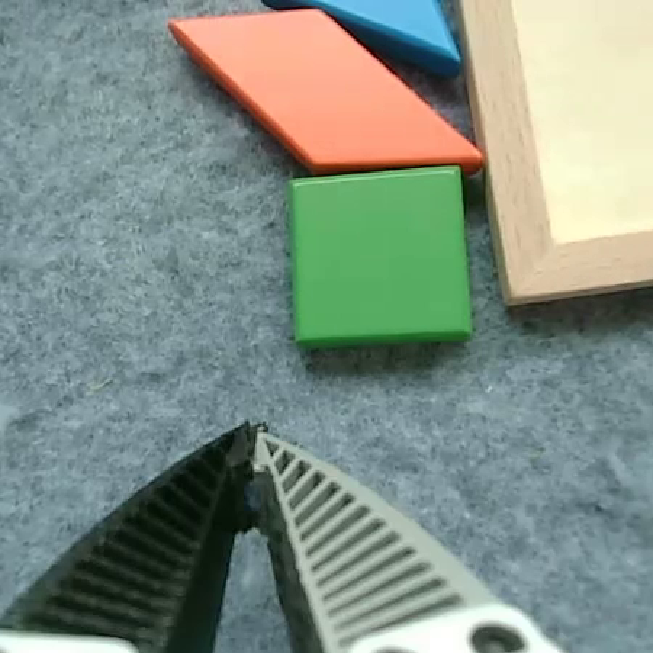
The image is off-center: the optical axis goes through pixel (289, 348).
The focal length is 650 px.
**Please state where the light blue triangle is relative to the camera as three numbers (x, y, z) in metres, using axes x right, y down, z forward.**
(0.024, -0.065, 0.135)

**Where would the green square be in the camera's coordinate system (x right, y down, z forward)? Give x, y, z in metres.**
(0.018, -0.022, 0.130)

